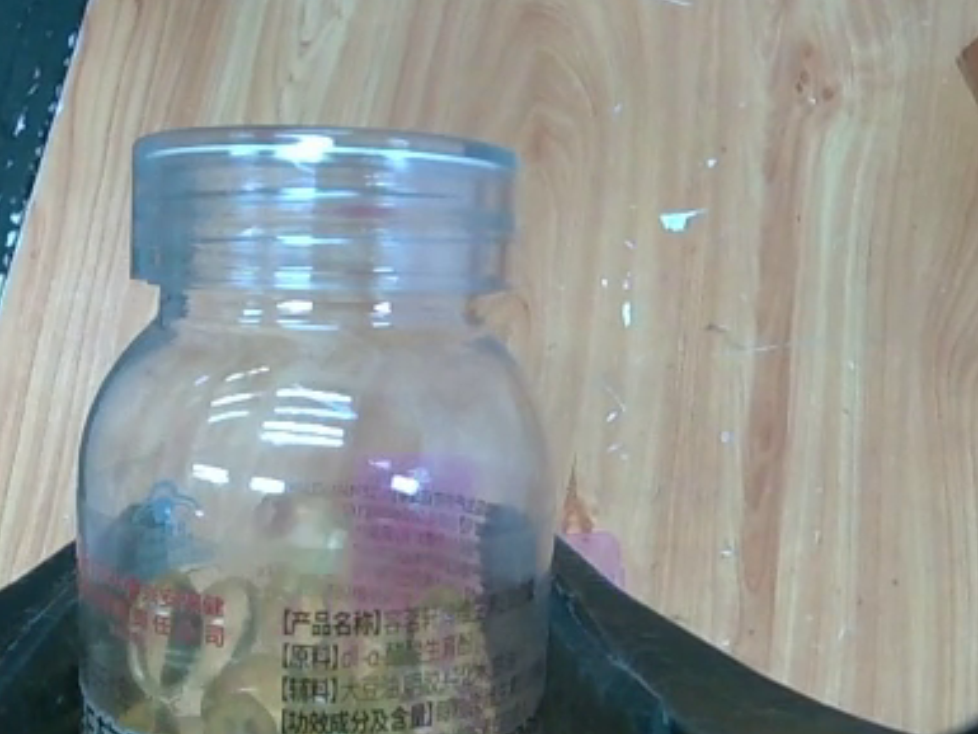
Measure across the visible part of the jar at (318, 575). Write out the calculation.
Real size ≈ 4.5 cm
Edge pixels: (82, 575), (547, 575)
Size in pixels = 547 - 82 = 465 px
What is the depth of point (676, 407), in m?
0.341
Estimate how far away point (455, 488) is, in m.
0.087
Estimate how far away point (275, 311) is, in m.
0.086
